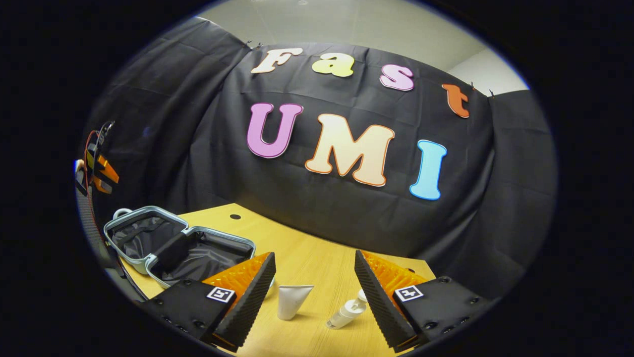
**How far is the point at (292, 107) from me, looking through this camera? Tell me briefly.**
The z-distance from the camera to the point at (292, 107) is 78.0 cm.

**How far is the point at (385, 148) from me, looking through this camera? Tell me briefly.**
The z-distance from the camera to the point at (385, 148) is 74.8 cm.

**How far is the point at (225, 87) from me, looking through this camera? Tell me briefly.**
The z-distance from the camera to the point at (225, 87) is 94.7 cm.

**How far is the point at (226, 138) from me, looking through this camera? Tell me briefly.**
The z-distance from the camera to the point at (226, 138) is 90.7 cm.

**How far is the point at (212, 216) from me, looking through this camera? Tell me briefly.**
The z-distance from the camera to the point at (212, 216) is 67.6 cm.

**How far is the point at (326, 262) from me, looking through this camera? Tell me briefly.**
The z-distance from the camera to the point at (326, 262) is 57.1 cm.

